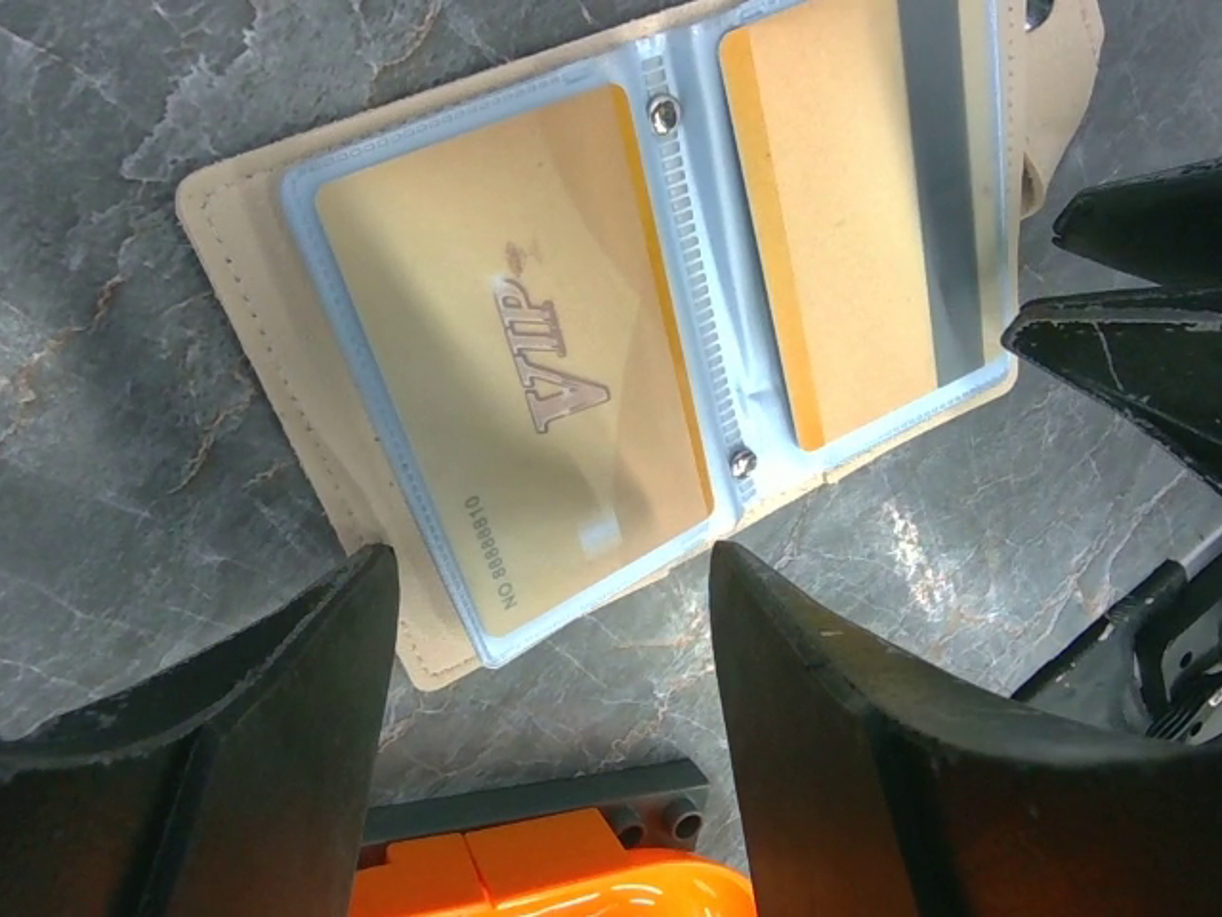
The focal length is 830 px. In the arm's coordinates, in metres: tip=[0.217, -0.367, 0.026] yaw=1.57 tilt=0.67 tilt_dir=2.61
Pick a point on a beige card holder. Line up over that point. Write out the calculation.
Beige card holder: pixel (550, 396)
Where the gripper would land: (520, 531)
Error right in the image: about 0.006 m
Error up in the image: about 0.027 m
Image right, in the arm's axes = (cos(yaw), sin(yaw)) = (cos(1.57), sin(1.57)) = (0.001, 1.000)
Image up, in the arm's axes = (-sin(yaw), cos(yaw)) = (-1.000, 0.001)
Move = error right * image right + error up * image up = 0.006 * (0.001, 1.000) + 0.027 * (-1.000, 0.001) = (-0.027, 0.006) m
New position = tip + move = (0.217, -0.367) + (-0.027, 0.006) = (0.190, -0.361) m
Distance to move = sqrt((-0.027)^2 + 0.006^2) = 0.028 m
Already lined up (within 0.02 m)? 0.028 >= 0.02, so no
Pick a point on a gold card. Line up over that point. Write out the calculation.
Gold card: pixel (495, 243)
Where the gripper would land: (520, 531)
Error right in the image: about -0.004 m
Error up in the image: about 0.055 m
Image right, in the arm's axes = (cos(yaw), sin(yaw)) = (cos(1.57), sin(1.57)) = (0.001, 1.000)
Image up, in the arm's axes = (-sin(yaw), cos(yaw)) = (-1.000, 0.001)
Move = error right * image right + error up * image up = -0.004 * (0.001, 1.000) + 0.055 * (-1.000, 0.001) = (-0.055, -0.004) m
New position = tip + move = (0.217, -0.367) + (-0.055, -0.004) = (0.162, -0.371) m
Distance to move = sqrt((-0.055)^2 + (-0.004)^2) = 0.055 m
Already lined up (within 0.02 m)? 0.055 >= 0.02, so no
